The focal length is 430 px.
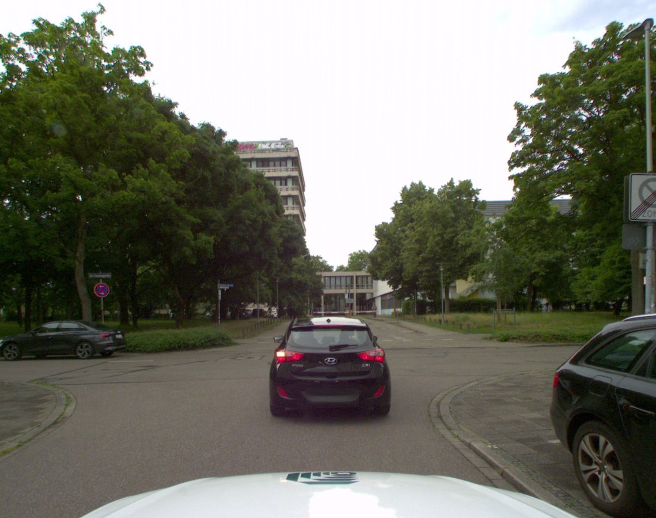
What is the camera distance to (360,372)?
5.64 metres

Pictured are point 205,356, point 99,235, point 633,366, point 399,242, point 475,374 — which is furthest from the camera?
point 399,242

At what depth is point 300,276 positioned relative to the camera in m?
51.8

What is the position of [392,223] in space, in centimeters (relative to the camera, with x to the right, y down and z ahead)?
(669, -354, 4564)

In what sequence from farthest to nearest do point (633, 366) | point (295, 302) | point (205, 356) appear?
1. point (295, 302)
2. point (205, 356)
3. point (633, 366)

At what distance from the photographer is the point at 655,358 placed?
2.89 m

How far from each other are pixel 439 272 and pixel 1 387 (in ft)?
107

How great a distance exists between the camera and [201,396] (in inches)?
304

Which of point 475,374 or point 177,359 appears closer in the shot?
point 475,374

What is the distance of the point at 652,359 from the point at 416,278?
4094cm

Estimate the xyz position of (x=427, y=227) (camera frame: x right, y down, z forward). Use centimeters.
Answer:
(880, -264, 3893)

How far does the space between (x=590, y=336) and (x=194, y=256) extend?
2030cm

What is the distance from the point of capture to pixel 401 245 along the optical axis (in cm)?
4362

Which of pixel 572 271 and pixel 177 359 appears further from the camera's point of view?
pixel 572 271

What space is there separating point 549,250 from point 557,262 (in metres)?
1.23

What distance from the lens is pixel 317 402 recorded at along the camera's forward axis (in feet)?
18.3

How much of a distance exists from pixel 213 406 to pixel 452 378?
536cm

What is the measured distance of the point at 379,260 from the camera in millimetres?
44541

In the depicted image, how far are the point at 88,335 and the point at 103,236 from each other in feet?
20.8

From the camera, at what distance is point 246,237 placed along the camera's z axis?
23268 millimetres

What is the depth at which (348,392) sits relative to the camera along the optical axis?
5.58 meters

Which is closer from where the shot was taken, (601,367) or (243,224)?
(601,367)

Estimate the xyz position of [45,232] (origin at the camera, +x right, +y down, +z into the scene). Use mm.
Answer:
(-13950, -1243, 20976)
